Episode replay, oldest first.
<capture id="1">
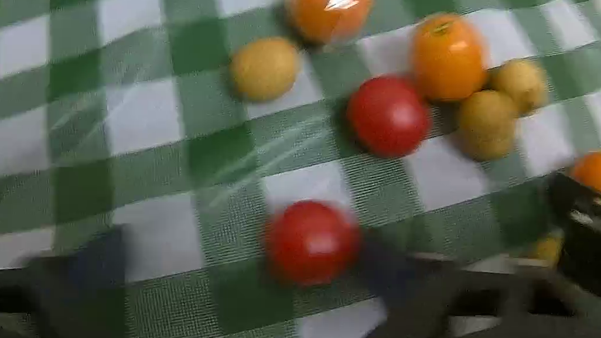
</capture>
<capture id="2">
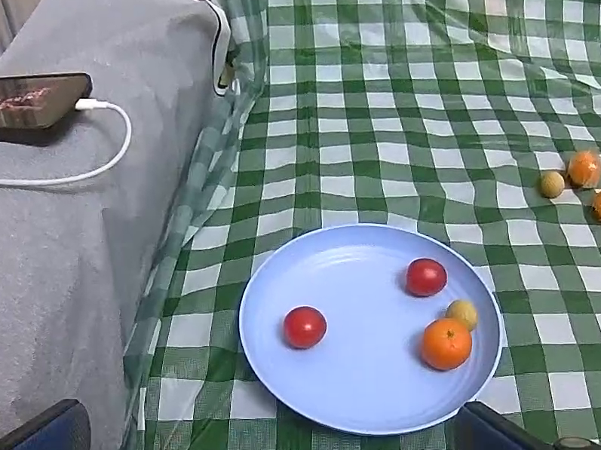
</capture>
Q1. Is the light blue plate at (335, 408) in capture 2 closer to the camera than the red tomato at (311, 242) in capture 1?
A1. nope

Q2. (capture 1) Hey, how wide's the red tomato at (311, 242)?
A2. 0.033 m

